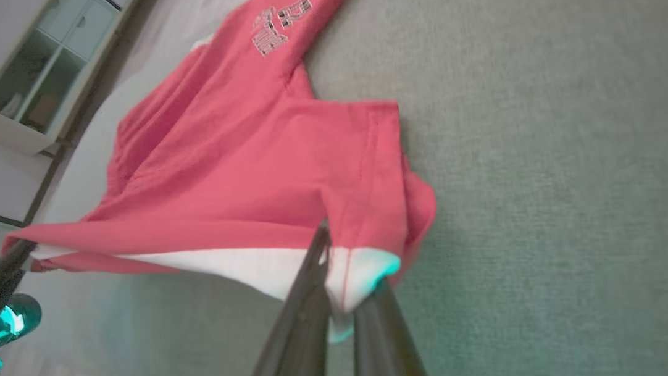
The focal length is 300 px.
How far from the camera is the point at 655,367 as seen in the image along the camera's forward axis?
0.10m

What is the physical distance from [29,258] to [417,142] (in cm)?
30.5

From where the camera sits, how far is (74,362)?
0.32m

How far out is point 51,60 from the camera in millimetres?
1745

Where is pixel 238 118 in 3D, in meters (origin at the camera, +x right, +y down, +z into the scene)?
(-0.077, -0.055, 0.247)

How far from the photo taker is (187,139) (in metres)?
0.27

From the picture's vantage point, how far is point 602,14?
5.94 inches

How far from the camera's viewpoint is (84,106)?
1.98 metres

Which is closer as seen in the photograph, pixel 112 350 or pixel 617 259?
pixel 617 259

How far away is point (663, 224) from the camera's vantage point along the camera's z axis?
0.11 meters

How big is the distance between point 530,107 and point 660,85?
5.2 cm

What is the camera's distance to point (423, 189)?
148 mm

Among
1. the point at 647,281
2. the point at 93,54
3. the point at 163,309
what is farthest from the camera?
the point at 93,54

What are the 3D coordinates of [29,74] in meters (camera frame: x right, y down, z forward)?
(-1.707, -0.639, 1.664)

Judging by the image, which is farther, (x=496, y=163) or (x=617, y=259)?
(x=496, y=163)

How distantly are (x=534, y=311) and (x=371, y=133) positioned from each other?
119mm

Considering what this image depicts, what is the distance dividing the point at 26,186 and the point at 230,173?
2.33 metres

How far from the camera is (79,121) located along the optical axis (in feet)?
6.41

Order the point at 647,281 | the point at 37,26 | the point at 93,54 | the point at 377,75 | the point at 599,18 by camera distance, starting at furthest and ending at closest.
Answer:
the point at 93,54, the point at 37,26, the point at 377,75, the point at 599,18, the point at 647,281

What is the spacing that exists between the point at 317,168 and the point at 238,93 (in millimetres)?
146

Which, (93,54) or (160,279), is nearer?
(160,279)

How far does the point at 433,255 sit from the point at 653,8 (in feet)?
0.53

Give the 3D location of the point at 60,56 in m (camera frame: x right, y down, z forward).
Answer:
(-1.623, -0.781, 1.780)
